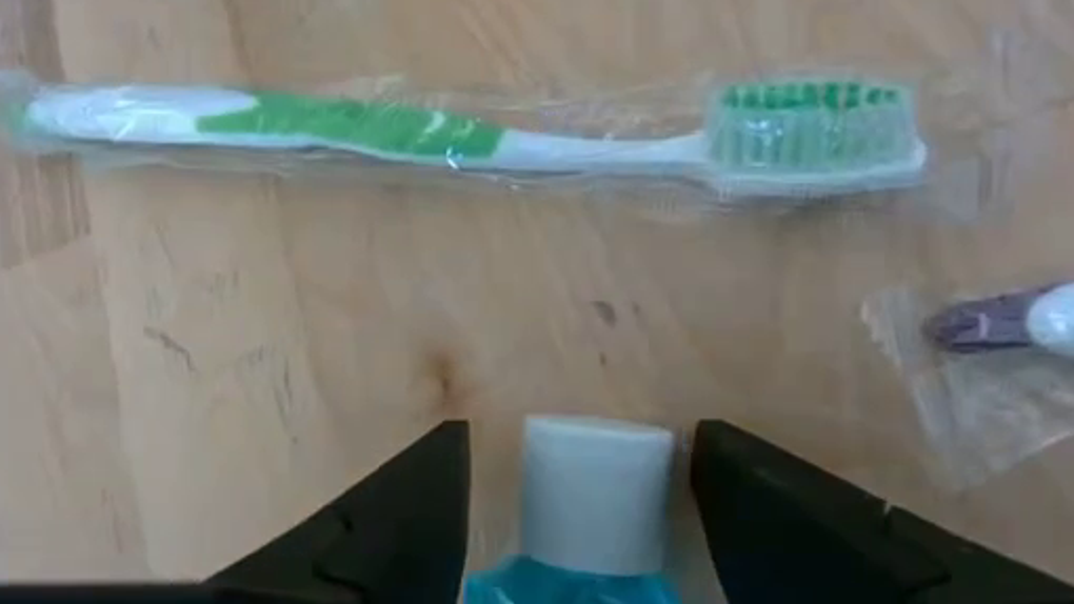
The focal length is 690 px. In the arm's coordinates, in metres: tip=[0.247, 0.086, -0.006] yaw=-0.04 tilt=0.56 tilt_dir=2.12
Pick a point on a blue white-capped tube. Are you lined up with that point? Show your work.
Blue white-capped tube: at (582, 558)
Spot straight below the gripper: (583, 447)
Error right in the image ≈ 0.003 m
Error up in the image ≈ -0.014 m
Image right, in the arm's axes = (cos(yaw), sin(yaw)) = (cos(-0.04), sin(-0.04)) = (0.999, -0.040)
Image up, in the arm's axes = (-sin(yaw), cos(yaw)) = (0.040, 0.999)
Move = error right × image right + error up × image up = 0.003 × (0.999, -0.040) + (-0.014) × (0.040, 0.999) = (0.002, -0.014) m
New position = tip + move = (0.247, 0.086) + (0.002, -0.014) = (0.249, 0.072) m
Distance to move = √(0.002² + (-0.014)²) = 0.014 m
Lined up (within 0.02 m)? 0.014 < 0.02, so yes
